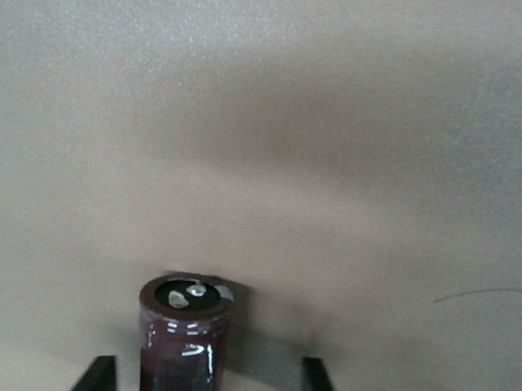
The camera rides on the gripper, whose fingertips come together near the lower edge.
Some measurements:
The range from the camera to the upright electrolytic capacitor near (182, 372) is 13.1 centimeters.
The side-to-side move that centers the gripper on the upright electrolytic capacitor near (182, 372) is 0.6 centimeters to the left.
From the wrist cam's viewpoint, getting the tool on the upright electrolytic capacitor near (182, 372) means going up.
